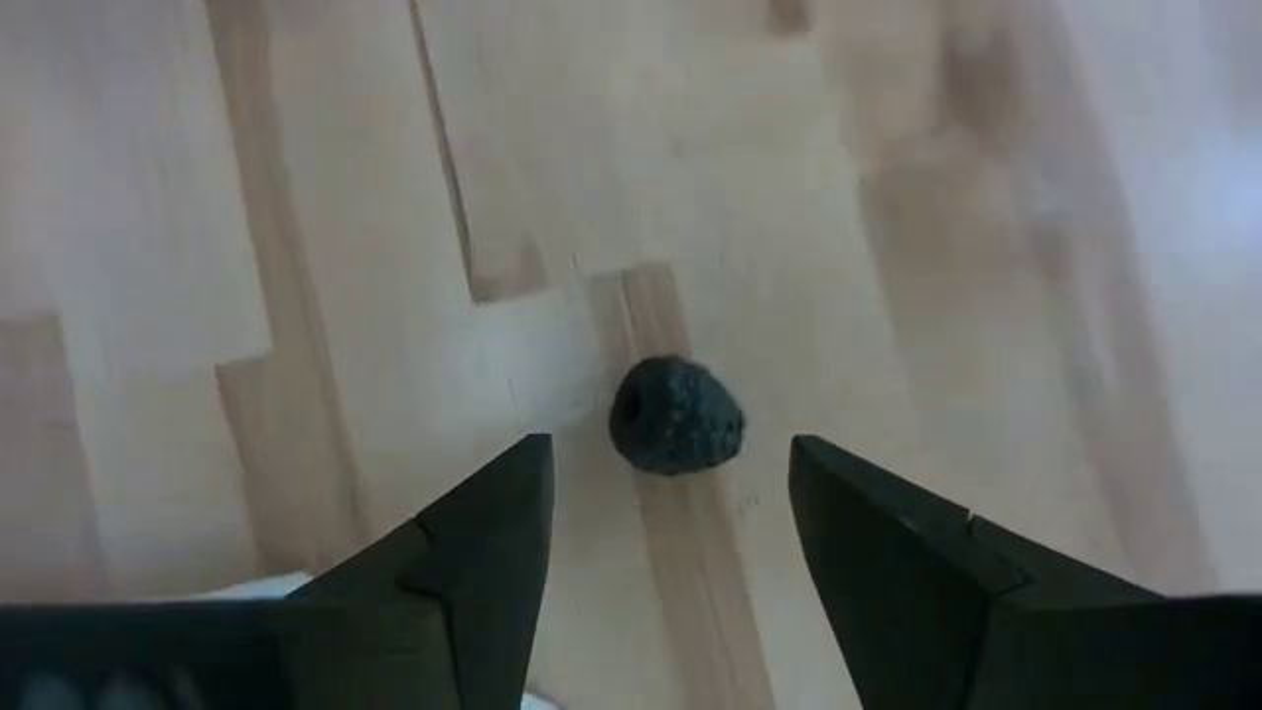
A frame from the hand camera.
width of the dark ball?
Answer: 1.0 inches.
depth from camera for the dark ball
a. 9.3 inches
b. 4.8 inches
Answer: b
